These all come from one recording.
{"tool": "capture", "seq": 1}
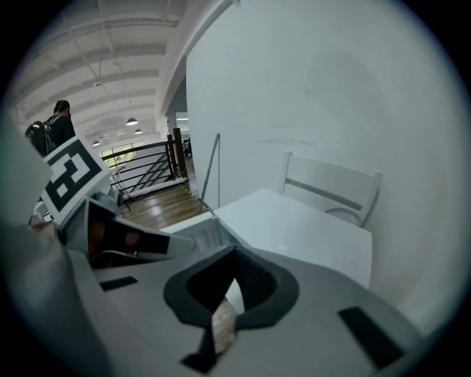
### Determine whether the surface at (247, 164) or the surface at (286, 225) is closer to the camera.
the surface at (286, 225)

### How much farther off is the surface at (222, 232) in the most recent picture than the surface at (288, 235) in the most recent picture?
12.6 centimeters

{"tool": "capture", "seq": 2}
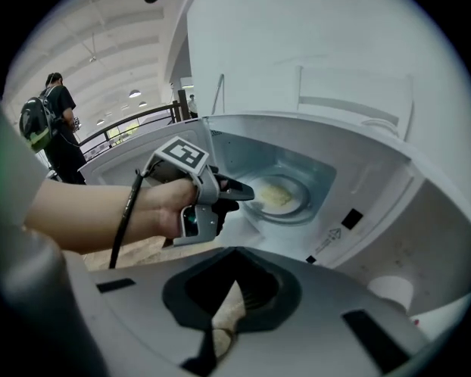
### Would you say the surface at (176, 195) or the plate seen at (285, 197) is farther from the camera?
the plate seen at (285, 197)

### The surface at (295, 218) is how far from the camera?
24.6 centimeters

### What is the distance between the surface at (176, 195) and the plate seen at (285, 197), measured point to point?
26.2 centimeters

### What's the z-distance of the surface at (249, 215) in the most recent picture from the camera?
28.0 centimeters

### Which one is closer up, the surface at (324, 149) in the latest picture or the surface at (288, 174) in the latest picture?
the surface at (324, 149) in the latest picture

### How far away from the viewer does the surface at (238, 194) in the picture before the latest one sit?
80.1 centimeters

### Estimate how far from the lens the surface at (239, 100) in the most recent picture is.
56.8 centimeters

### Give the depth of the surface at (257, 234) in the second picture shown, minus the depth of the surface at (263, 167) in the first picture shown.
-31.4 centimeters

